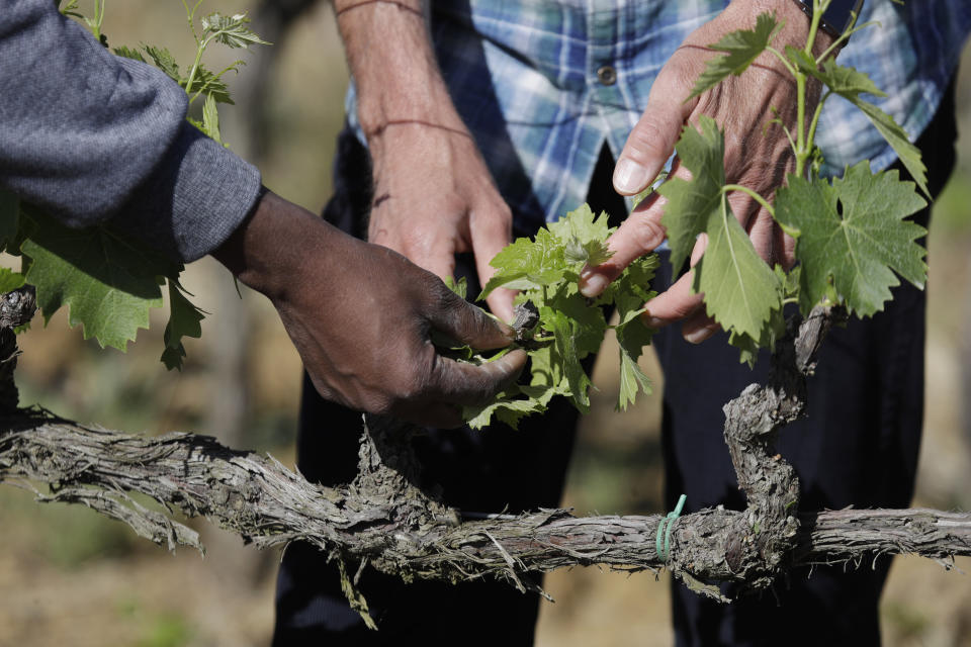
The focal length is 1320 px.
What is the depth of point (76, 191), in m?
0.661
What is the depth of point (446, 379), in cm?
71.2
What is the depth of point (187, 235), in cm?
68.7
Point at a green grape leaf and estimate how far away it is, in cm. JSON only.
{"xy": [727, 240], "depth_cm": 64.6}
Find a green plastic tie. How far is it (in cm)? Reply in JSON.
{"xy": [667, 530], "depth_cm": 75.3}
